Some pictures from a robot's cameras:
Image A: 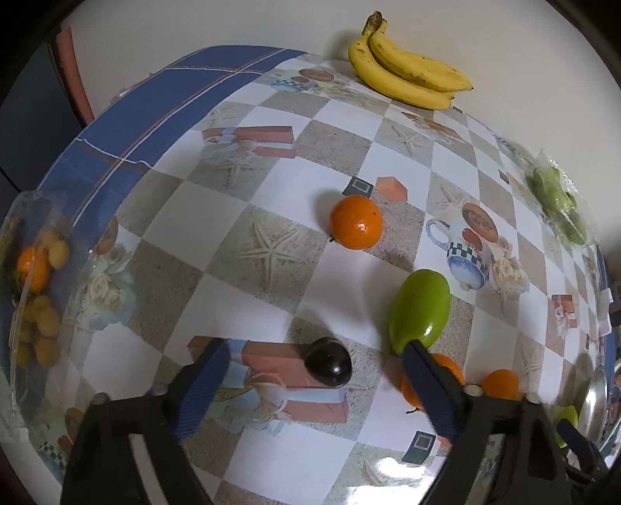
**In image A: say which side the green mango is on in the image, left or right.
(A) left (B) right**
(B) right

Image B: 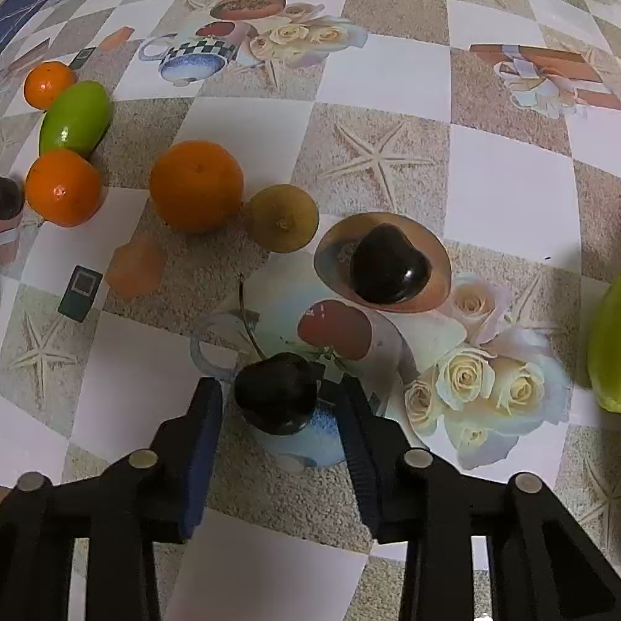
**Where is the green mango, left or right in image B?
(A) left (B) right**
(A) left

